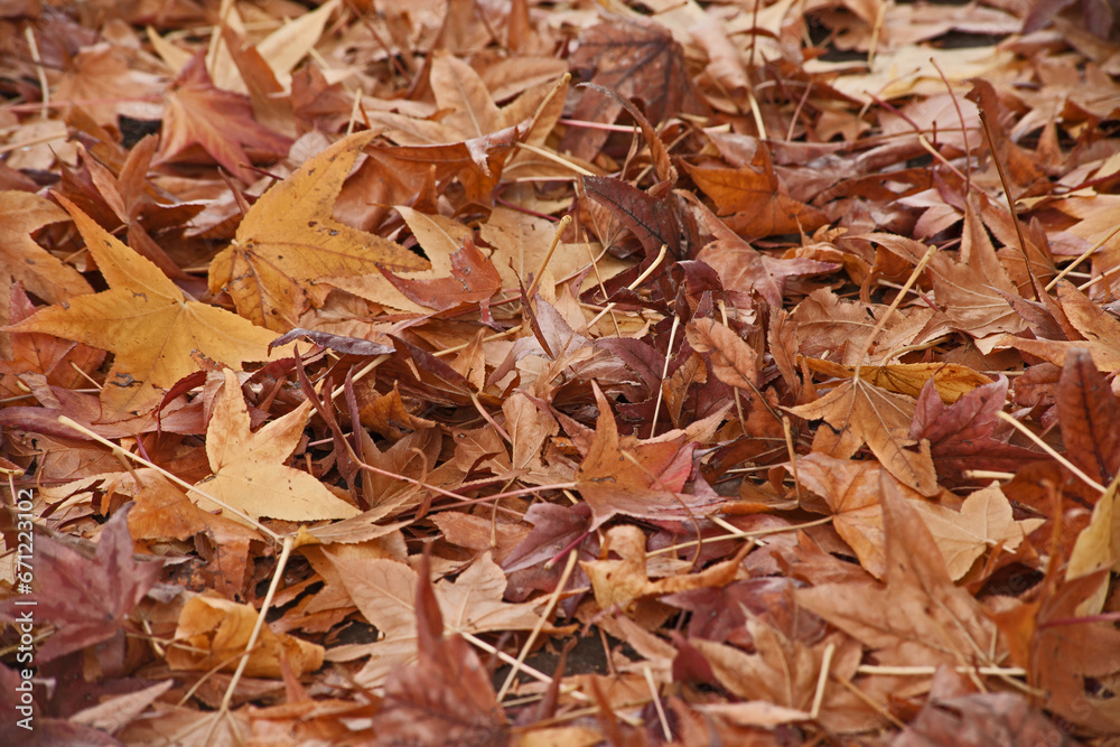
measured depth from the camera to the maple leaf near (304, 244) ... 40.5 centimetres
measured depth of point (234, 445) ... 34.8 centimetres
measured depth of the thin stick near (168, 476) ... 34.6 centimetres
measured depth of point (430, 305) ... 39.1 centimetres
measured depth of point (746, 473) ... 35.6 centimetres
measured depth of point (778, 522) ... 33.3 centimetres
